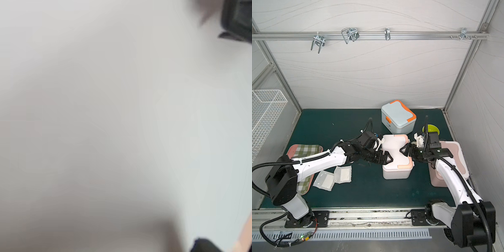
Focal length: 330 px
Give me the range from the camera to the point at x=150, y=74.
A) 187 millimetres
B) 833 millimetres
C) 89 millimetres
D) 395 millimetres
C) 89 millimetres
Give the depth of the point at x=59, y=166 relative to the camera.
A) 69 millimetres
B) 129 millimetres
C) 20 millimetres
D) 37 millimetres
A) 69 millimetres
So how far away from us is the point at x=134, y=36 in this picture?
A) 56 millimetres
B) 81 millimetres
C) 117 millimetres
B) 81 millimetres
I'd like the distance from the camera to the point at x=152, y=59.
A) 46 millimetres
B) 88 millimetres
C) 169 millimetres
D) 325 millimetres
B) 88 millimetres
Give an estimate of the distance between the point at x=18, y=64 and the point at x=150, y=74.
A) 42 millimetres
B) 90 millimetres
A) 42 millimetres
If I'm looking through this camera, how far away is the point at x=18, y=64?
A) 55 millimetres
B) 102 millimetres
A) 55 millimetres
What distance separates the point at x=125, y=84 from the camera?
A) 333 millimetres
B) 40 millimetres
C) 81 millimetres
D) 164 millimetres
C) 81 millimetres
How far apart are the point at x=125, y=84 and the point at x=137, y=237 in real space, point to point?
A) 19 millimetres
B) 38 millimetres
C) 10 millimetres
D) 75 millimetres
B) 38 millimetres
